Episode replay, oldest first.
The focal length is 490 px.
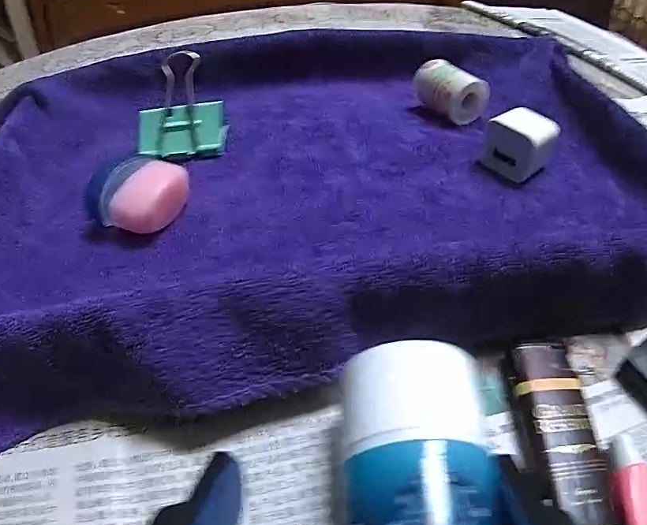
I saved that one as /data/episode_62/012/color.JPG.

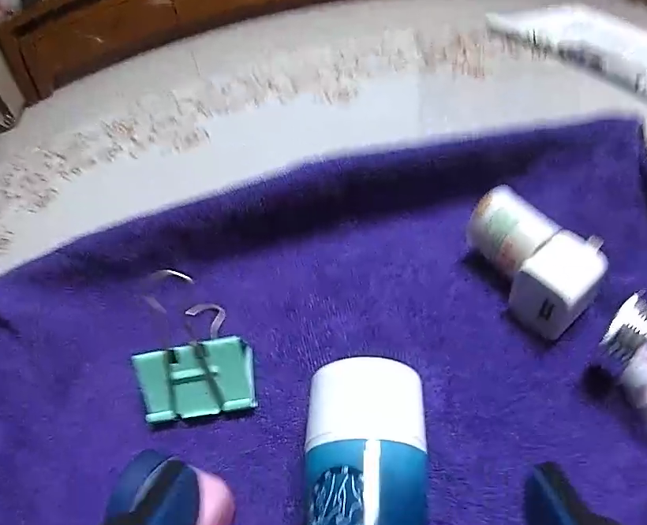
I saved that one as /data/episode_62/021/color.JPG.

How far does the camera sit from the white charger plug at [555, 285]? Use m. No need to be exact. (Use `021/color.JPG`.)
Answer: 0.16 m
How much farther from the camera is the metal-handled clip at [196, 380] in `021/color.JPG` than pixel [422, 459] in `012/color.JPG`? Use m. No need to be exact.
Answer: 0.08 m
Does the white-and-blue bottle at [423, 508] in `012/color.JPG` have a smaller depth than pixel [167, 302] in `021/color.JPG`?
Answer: yes
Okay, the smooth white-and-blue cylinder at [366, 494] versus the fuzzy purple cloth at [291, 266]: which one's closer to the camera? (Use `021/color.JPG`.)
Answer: the smooth white-and-blue cylinder
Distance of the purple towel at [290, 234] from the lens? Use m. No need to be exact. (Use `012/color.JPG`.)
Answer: 0.18 m
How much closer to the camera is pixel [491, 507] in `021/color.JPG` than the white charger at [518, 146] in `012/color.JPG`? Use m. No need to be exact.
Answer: 0.07 m
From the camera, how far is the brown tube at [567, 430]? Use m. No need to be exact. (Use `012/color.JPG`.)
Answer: 0.12 m
